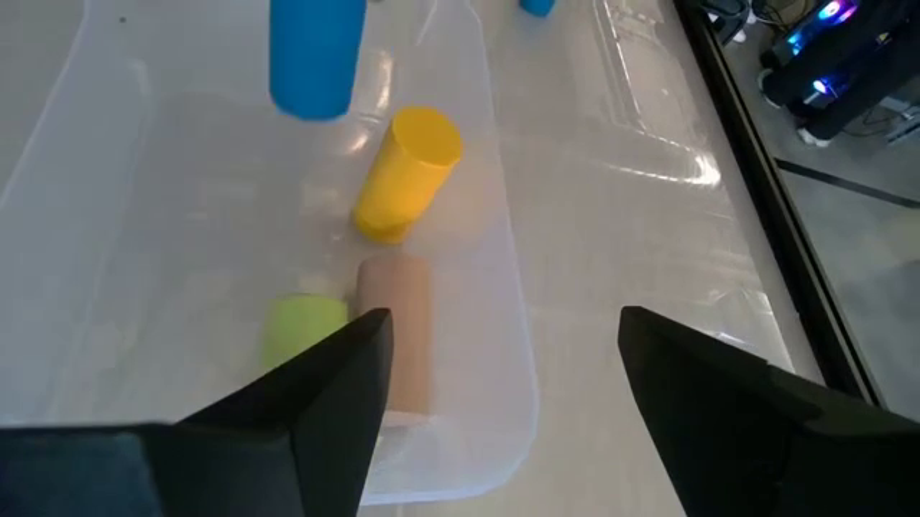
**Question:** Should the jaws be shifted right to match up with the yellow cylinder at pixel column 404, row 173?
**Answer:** no

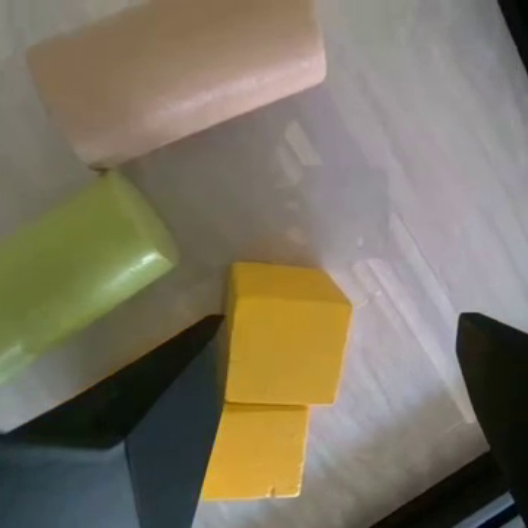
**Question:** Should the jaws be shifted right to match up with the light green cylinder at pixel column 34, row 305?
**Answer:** no

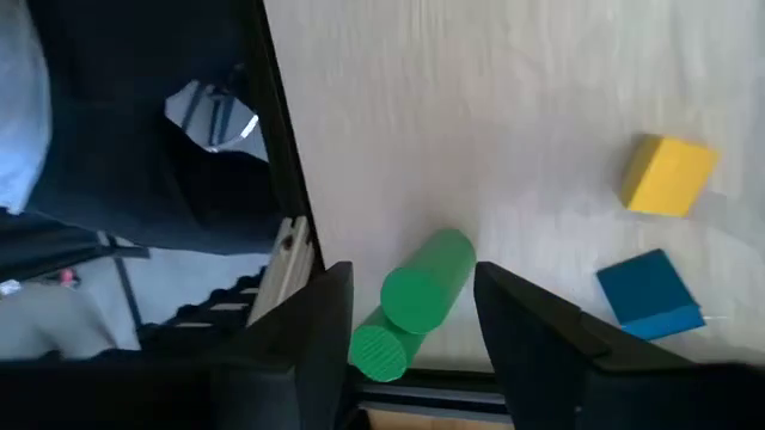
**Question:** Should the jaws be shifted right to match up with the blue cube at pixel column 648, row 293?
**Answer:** yes

